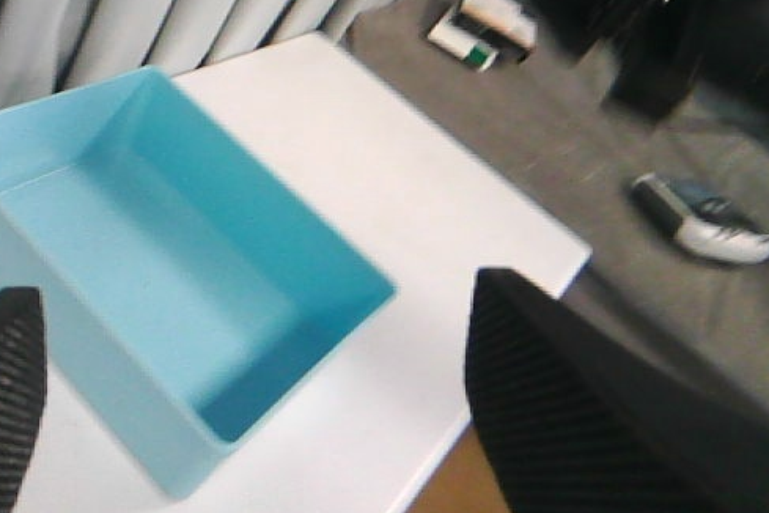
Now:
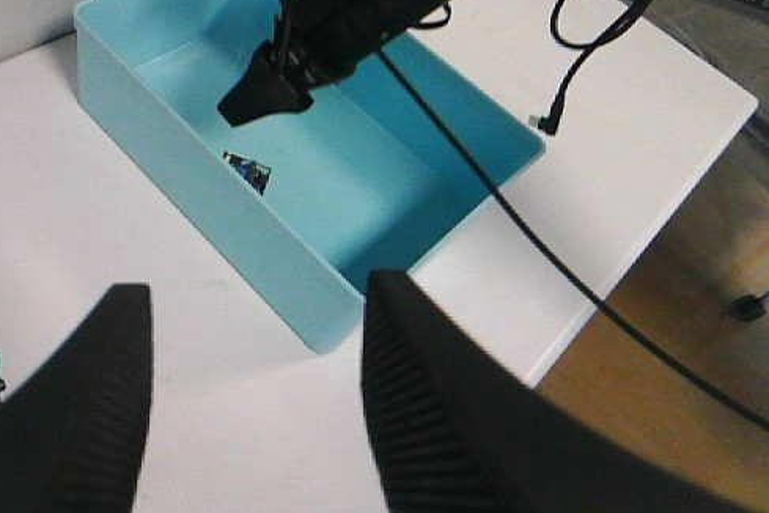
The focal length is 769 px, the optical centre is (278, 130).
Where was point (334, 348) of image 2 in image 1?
[189, 495]
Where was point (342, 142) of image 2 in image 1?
[207, 276]
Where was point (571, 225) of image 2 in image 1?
[424, 365]
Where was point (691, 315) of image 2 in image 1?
hidden
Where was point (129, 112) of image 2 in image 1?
out of view
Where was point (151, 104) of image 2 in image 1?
[12, 232]
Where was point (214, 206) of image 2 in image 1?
[70, 342]
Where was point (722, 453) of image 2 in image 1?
out of view
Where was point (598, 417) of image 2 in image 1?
out of view
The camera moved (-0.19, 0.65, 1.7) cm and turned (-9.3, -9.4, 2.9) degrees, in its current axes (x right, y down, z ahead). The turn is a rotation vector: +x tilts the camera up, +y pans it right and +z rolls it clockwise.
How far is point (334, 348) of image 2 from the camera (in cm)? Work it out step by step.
In image 1: (189, 495)
Lens distortion: small
Corrected for the turn = (189, 495) rotated by (9.3, 9.4, -2.9) degrees = (332, 351)
Shift in y = 351 - 348 = 3 px, too small to triangulate
Depth ~ 56.0 cm
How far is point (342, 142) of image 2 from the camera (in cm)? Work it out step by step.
In image 1: (207, 276)
Lens distortion: small
Corrected for the turn = (207, 276) rotated by (9.3, 9.4, -2.9) degrees = (338, 149)
Shift in y = 149 - 142 = 7 px, too small to triangulate
Depth ~ 70.1 cm
